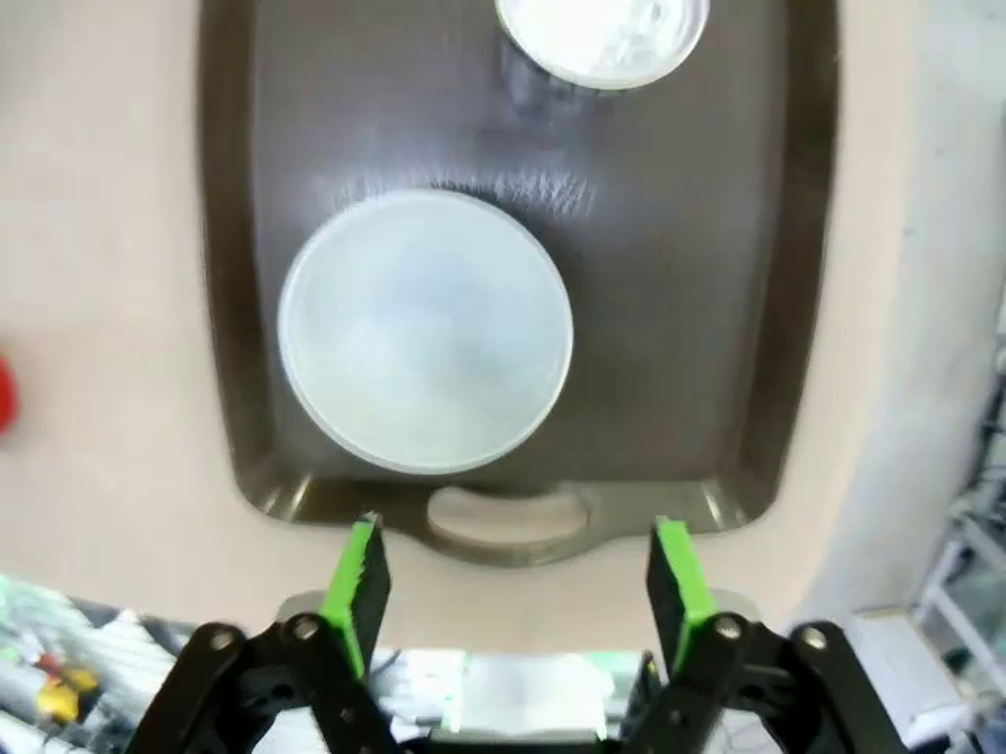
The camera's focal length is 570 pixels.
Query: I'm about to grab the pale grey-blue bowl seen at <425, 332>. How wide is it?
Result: 11.5 cm.
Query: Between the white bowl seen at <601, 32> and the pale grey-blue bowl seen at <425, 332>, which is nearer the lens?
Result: The white bowl.
